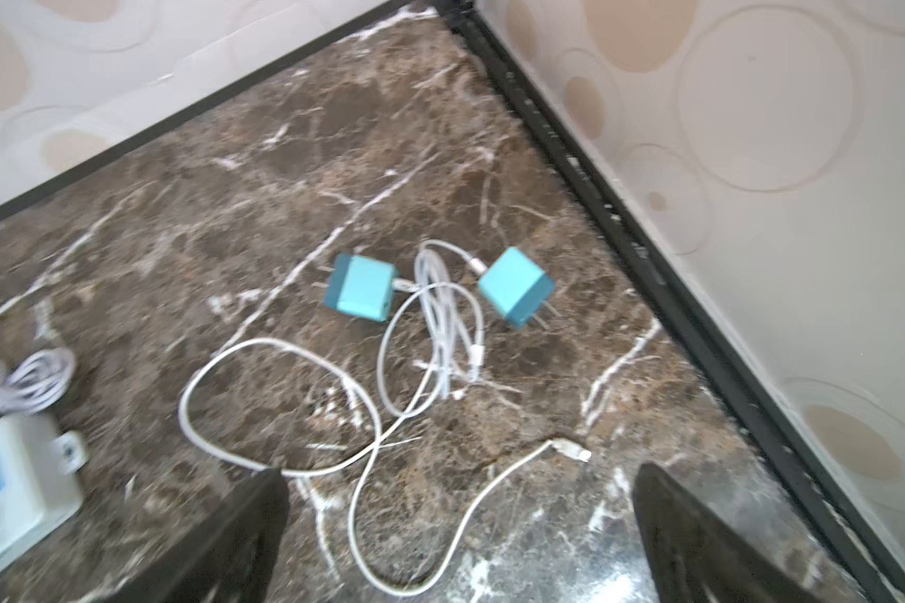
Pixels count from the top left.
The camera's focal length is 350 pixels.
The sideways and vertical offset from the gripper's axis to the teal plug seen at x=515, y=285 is 0.040 meters to the right and 0.030 meters down.
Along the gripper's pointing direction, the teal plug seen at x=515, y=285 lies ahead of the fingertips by 0.173 meters.
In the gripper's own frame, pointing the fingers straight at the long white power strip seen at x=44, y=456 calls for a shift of 0.296 meters to the left and 0.126 meters down.
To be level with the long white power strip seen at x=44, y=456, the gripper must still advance 0.109 meters.
